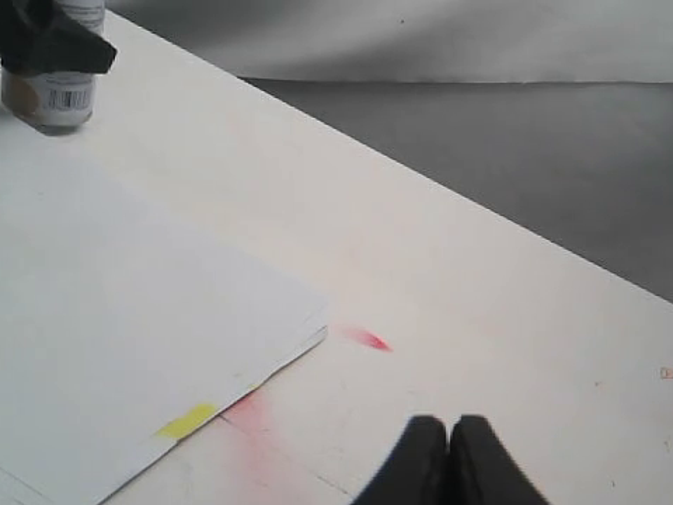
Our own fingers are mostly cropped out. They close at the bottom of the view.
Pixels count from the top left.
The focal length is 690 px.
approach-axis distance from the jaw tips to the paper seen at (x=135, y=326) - 9.9in.
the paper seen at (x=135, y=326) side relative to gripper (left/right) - Left.
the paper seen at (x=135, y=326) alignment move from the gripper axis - Left 6.4in / down 2.7in.
